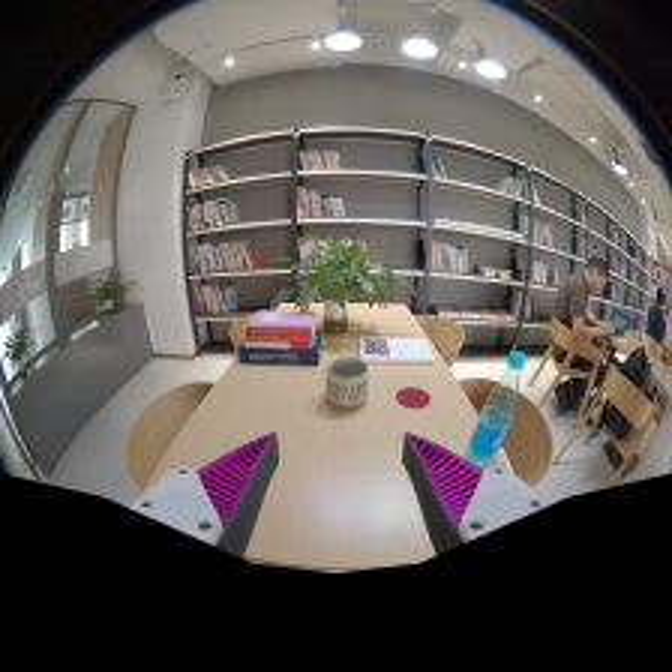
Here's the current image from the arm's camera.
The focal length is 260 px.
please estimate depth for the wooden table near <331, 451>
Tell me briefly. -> The camera is separated from the wooden table near <331, 451> by 46.7cm.
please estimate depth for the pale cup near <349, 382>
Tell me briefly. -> The camera is separated from the pale cup near <349, 382> by 55.7cm.
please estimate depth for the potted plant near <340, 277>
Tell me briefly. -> The camera is separated from the potted plant near <340, 277> by 83.2cm.
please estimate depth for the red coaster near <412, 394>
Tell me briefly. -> The camera is separated from the red coaster near <412, 394> by 64.0cm.
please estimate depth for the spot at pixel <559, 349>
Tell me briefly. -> The camera is separated from the spot at pixel <559, 349> by 136.7cm.
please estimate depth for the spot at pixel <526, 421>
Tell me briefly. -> The camera is separated from the spot at pixel <526, 421> by 56.5cm.
